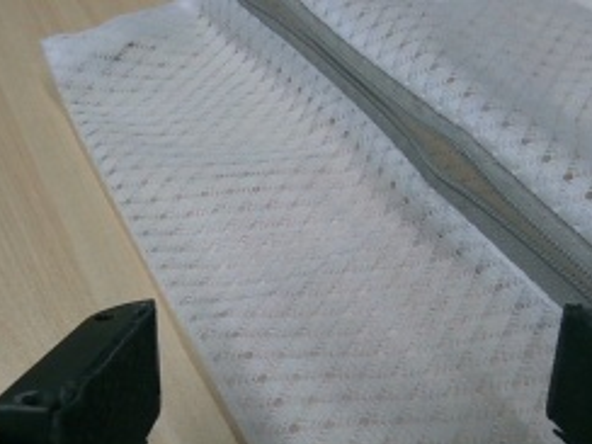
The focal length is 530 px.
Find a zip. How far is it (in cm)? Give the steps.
Position in the image: (469, 183)
Endpoints: (483, 232), (523, 186)
Size in the image = √((523 - 483)² + (232 - 186)²) = 61 px
True size ≈ 1.5 cm
Distance = focal length · true size / size in the image = 530 · 1.5 / 61 = 13.0 cm
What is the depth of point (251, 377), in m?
0.12
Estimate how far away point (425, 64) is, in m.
0.14
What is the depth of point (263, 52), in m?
0.19
